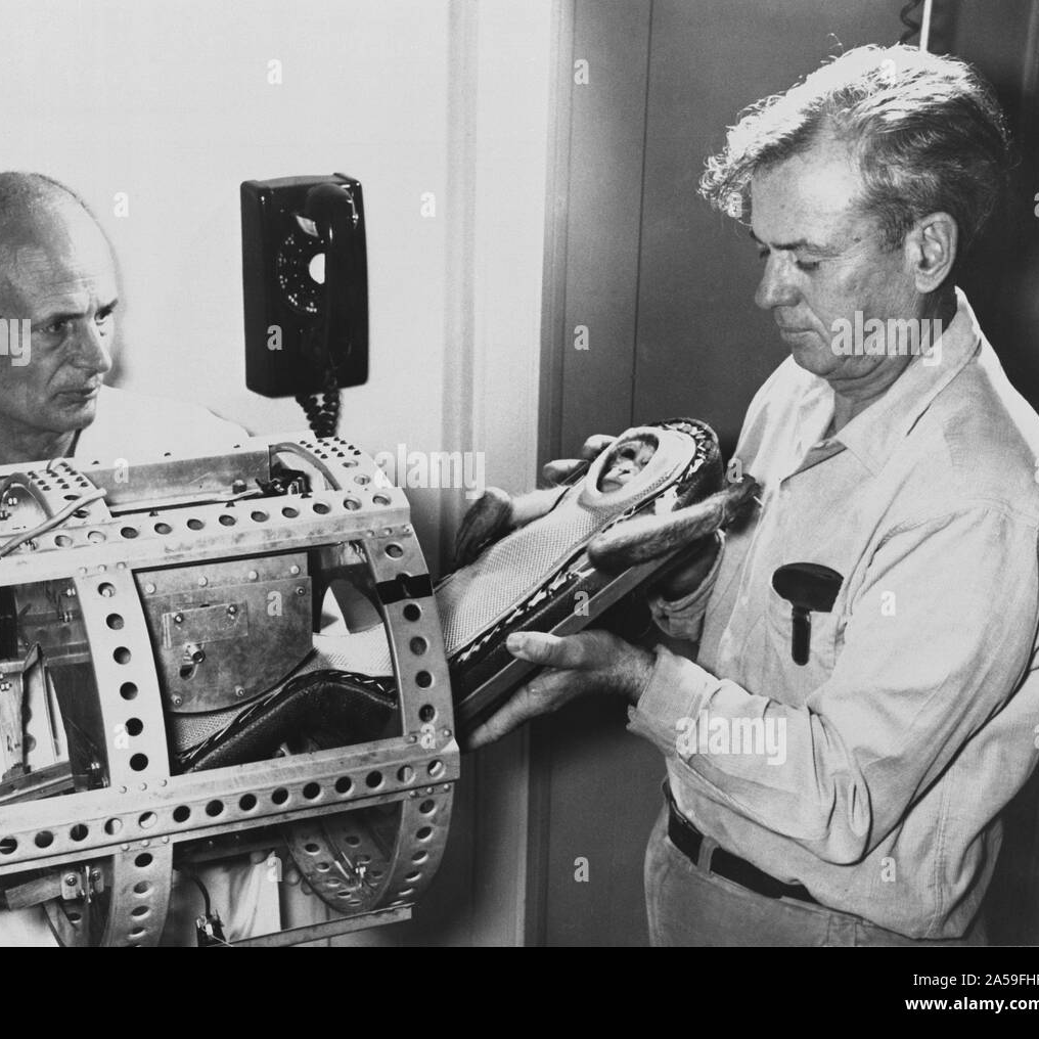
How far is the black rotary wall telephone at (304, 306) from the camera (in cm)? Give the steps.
Opposite edges: (309, 176), (317, 438)
True size across the line of sight ≈ 27.6 cm
Size in pixels = sqrt((317 - 309)^2 + (438 - 176)^2) = 262 px
Focal length ≈ 1370 px
Depth = focal length * true size / size in pixels = 1370 * 27.6 / 262 = 144.3 cm
